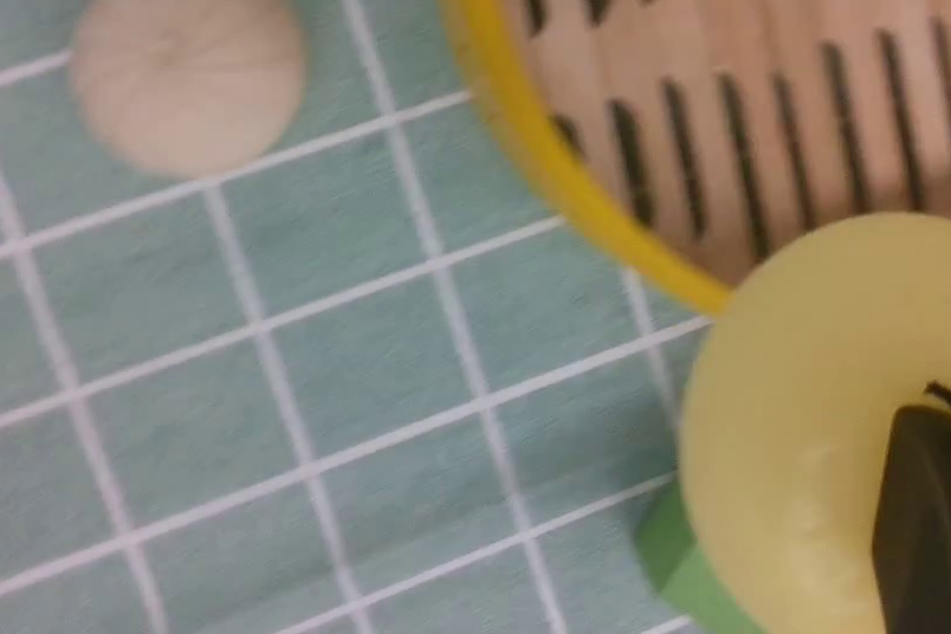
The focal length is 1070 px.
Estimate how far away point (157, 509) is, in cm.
27.9
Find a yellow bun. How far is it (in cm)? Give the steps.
Location: (186, 38)
Opposite edges: (72, 62), (305, 62)
Size in pixels = 305 - 72 = 233 px
Real size ≈ 5.2 cm
Depth = focal length × real size / size in pixels = 1070 × 5.2 / 233 = 23.9 cm
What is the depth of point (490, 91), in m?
0.227
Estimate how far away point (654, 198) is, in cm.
25.7
